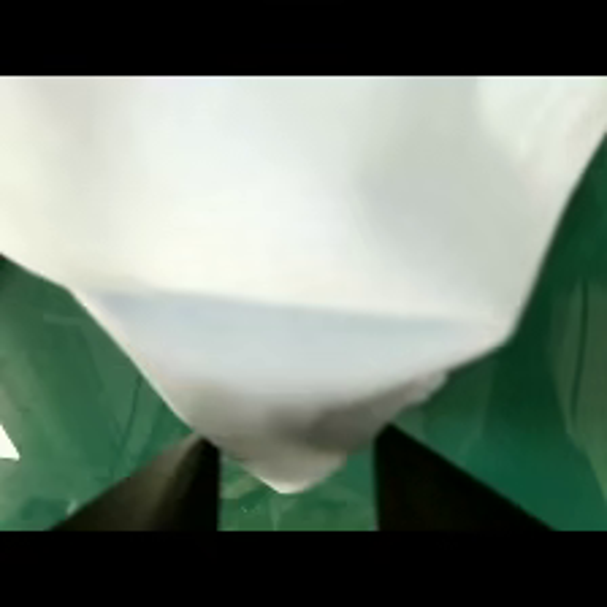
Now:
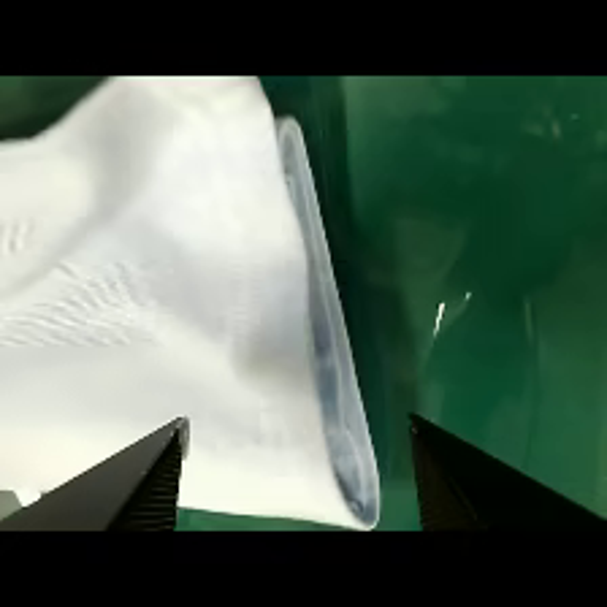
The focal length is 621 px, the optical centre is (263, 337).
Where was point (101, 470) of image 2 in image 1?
on the gripper
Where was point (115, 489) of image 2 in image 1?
on the gripper
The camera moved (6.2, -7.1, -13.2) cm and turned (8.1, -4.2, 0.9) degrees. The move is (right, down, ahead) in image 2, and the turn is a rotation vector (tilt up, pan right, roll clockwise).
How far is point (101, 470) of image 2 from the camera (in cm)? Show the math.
In image 1: it moves with the camera, so can't triangulate
Estimated depth ~ 13.2 cm
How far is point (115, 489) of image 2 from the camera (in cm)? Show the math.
In image 1: it moves with the camera, so can't triangulate
Estimated depth ~ 12.3 cm
